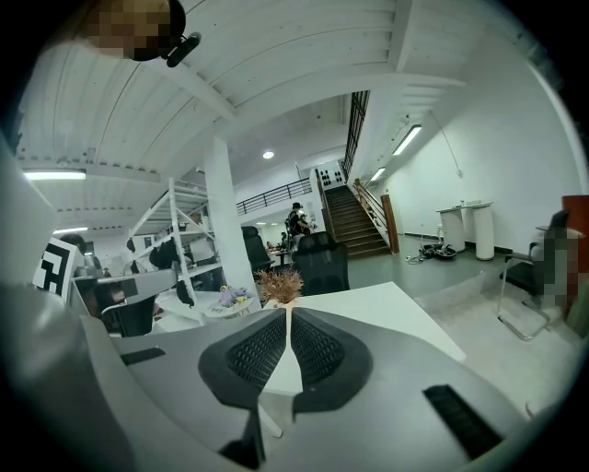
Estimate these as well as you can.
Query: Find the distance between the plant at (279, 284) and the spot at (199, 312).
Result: 1.008 metres.
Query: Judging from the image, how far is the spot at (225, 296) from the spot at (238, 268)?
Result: 0.381 metres.
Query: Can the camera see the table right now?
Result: Yes.
